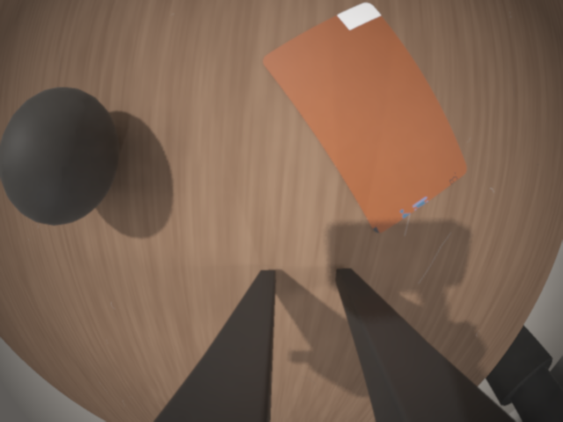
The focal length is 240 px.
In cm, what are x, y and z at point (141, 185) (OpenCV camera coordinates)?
(-6.5, -1.2, 9.8)

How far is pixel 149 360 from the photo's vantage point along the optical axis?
13.8 cm

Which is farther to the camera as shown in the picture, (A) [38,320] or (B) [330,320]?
(A) [38,320]

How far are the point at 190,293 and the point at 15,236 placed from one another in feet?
0.66

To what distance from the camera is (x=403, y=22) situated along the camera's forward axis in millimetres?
69

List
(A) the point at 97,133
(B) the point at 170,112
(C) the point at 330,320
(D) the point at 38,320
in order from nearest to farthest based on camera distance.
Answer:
(A) the point at 97,133 → (B) the point at 170,112 → (C) the point at 330,320 → (D) the point at 38,320

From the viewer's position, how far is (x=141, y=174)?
0.10m

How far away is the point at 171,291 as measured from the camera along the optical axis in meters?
0.11

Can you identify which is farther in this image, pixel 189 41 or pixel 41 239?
pixel 41 239

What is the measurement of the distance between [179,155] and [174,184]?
13 mm

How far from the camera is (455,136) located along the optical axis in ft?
0.27

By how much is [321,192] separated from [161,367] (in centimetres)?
17.2

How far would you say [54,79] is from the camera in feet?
0.27

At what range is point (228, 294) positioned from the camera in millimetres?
111

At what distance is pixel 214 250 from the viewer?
0.341ft

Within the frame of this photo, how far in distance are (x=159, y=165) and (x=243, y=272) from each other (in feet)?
0.20

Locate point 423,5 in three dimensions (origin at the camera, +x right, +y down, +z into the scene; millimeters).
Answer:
(63, -91, 65)
